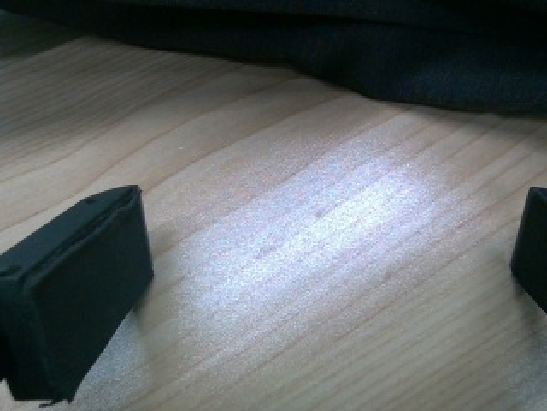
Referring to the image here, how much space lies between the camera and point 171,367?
0.301ft

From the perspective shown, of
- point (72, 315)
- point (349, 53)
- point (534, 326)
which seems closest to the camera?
point (72, 315)

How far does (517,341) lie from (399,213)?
44 mm

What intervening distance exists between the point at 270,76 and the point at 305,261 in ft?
0.207

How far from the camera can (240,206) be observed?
0.106m

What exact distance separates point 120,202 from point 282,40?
7.4cm

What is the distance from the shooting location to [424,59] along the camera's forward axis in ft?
0.363

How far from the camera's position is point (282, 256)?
10.0 cm

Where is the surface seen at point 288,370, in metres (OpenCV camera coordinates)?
(0.004, 0.040, 0.090)

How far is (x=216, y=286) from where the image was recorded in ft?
0.323

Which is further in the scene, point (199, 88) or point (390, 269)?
point (199, 88)

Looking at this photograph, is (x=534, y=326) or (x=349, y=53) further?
(x=349, y=53)

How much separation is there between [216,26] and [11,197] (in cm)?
7.9

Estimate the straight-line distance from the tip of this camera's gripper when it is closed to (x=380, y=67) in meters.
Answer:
0.047

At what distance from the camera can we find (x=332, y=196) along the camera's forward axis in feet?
0.347

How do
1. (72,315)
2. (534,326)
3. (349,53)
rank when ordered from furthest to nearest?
1. (349,53)
2. (534,326)
3. (72,315)

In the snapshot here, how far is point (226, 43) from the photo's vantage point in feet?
0.402

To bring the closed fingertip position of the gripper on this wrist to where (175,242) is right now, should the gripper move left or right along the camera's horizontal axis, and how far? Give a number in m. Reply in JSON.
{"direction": "left", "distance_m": 0.047}

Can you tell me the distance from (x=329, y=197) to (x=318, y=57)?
0.046 meters

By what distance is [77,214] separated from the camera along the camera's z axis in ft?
0.238

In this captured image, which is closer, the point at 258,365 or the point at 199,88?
the point at 258,365

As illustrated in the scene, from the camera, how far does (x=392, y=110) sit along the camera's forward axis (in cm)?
11.6

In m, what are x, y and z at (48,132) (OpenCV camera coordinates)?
(-0.068, -0.022, 0.120)

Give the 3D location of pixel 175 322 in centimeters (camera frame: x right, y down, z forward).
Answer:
(-2.4, 2.9, 9.6)

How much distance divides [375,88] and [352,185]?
0.034 meters

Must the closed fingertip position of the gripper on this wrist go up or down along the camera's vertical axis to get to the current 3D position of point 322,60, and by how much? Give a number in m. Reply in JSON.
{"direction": "up", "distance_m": 0.048}

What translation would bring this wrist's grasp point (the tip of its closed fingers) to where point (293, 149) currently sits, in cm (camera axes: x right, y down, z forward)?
(-1.4, -1.9, 0.2)
